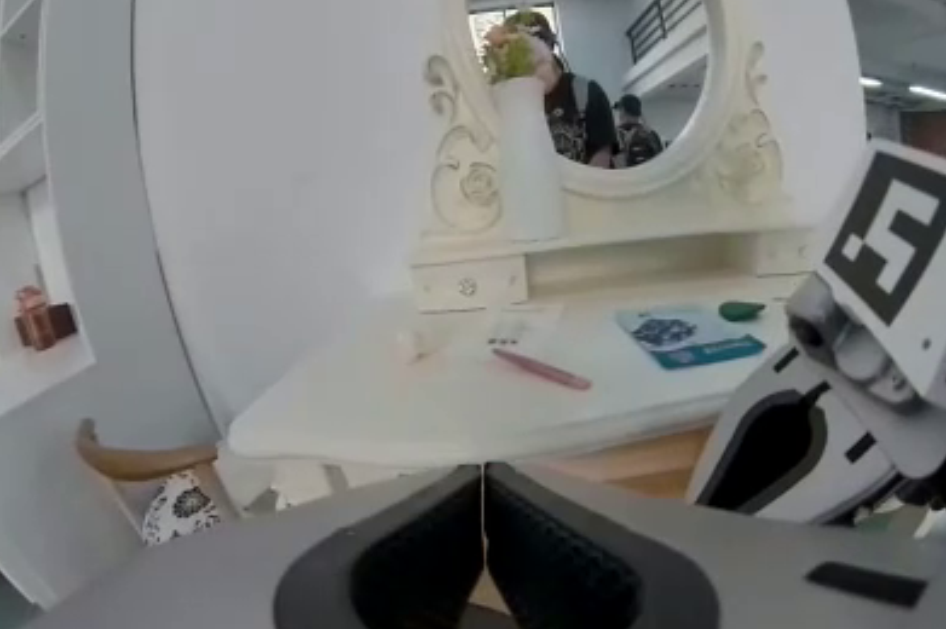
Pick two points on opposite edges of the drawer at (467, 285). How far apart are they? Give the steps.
Actual span ≈ 16.8 cm
Opposite edges: (414, 291), (525, 280)
Apparent span = sqrt((525 - 414)^2 + (291 - 280)^2) = 112 px
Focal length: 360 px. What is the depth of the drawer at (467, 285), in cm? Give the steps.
Distance = focal length * actual span / apparent span = 360 * 16.8 / 112 = 54.0 cm
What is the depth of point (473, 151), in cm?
58.7
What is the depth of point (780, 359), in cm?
15.5
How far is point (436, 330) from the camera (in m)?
0.475
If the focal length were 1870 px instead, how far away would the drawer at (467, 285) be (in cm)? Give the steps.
Distance = focal length * actual span / apparent span = 1870 * 16.8 / 112 = 280.5 cm
